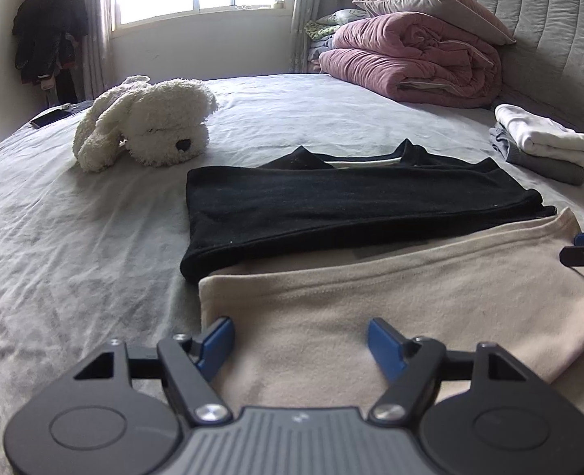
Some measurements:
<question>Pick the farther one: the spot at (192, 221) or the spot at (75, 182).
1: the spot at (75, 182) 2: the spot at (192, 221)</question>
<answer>1</answer>
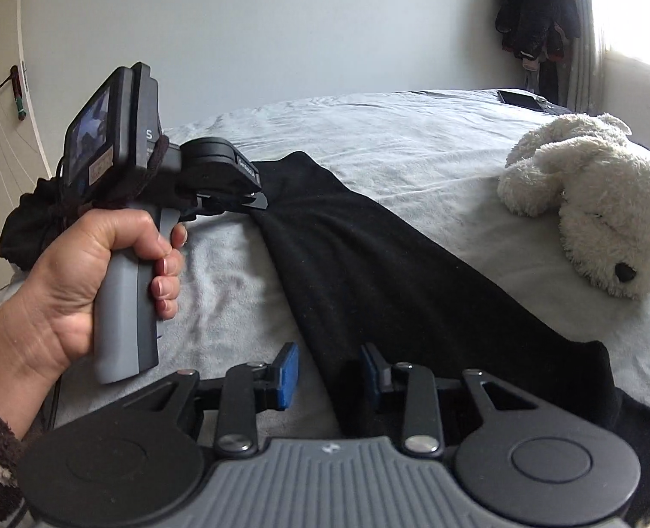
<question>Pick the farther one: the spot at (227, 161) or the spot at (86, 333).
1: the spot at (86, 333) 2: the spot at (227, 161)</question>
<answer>2</answer>
